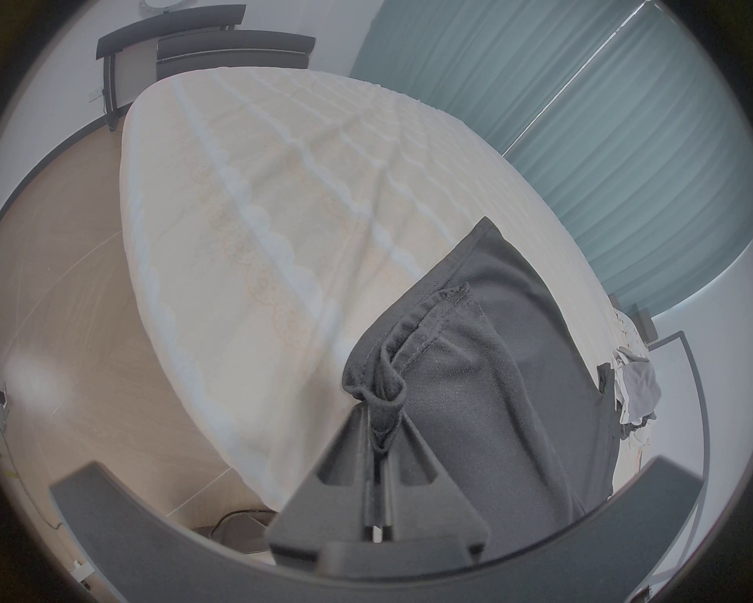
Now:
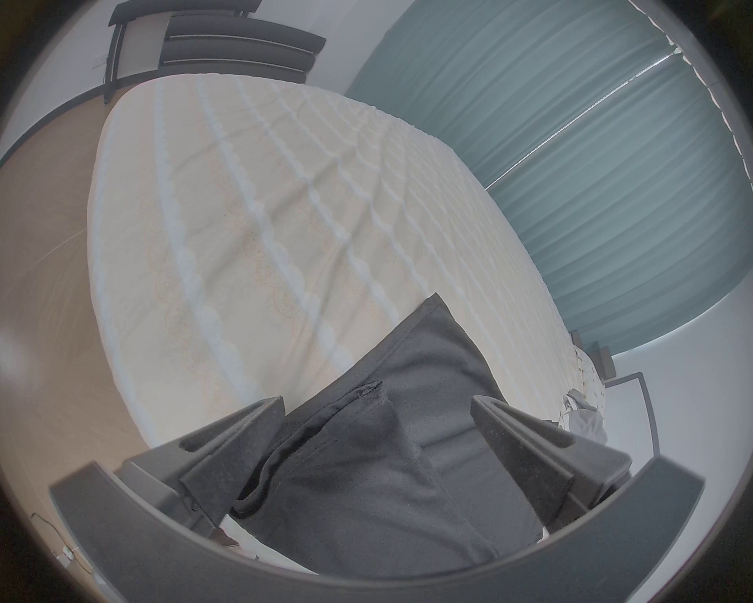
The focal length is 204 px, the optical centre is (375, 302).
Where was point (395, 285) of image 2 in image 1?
[439, 207]
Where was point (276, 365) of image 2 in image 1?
[331, 256]
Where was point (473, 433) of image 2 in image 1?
[547, 360]
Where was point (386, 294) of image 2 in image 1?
[432, 212]
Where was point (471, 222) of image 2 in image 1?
[495, 176]
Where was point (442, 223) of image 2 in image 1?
[469, 171]
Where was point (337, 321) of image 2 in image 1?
[390, 225]
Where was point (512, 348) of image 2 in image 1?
[561, 289]
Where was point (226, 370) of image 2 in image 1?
[273, 259]
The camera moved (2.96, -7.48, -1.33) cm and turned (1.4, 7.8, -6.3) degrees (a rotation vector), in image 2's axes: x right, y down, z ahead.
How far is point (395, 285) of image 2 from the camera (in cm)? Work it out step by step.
Match in image 1: (439, 207)
Lens distortion: too large to triangulate
Depth ≈ 23.5 cm
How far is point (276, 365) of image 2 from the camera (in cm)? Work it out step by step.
Match in image 1: (331, 256)
Lens distortion: too large to triangulate
Depth ≈ 13.5 cm
